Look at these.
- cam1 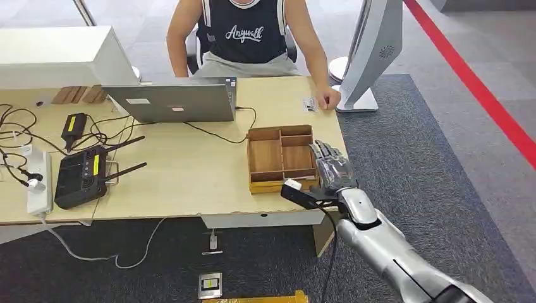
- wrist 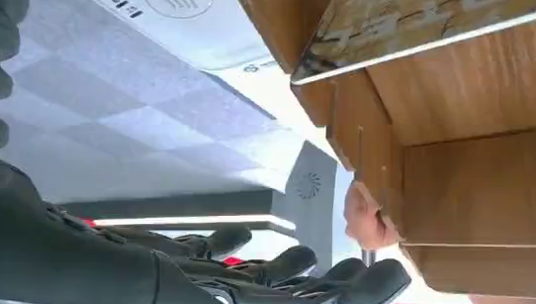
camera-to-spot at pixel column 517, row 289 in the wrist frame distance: 18.7 centimetres
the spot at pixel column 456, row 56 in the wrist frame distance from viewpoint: 17.3 centimetres
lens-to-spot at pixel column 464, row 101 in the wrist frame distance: 18.8 centimetres
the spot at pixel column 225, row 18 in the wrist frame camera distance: 21.0 centimetres
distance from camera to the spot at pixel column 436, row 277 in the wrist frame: 20.9 centimetres
